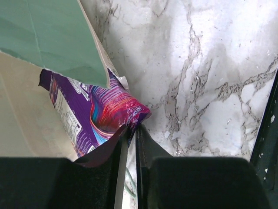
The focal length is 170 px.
Query: please estimate depth for the packet at x=96, y=115
Result: ~16.8 cm.
Query: Please estimate how far the packet at x=96, y=115 lies from the point at x=83, y=69.
Result: ~4.6 cm.
Query: Find the distance between the point at x=143, y=54 and the camera.
Result: ~20.0 cm.
Query: What's the camera depth reading for the point at x=72, y=116?
Result: ~19.4 cm.
Query: How far is the point at x=72, y=116 from the point at x=267, y=179?
Result: ~20.4 cm.
Query: Along the camera's optical axis, how much farther is the point at x=267, y=179 than the point at x=182, y=163?
Result: ~11.8 cm.
Query: What depth would a depth sensor at the camera report for the point at x=83, y=69?
Result: ~14.8 cm.
Query: Depth estimate for the point at x=112, y=35, please.
Result: ~21.8 cm.
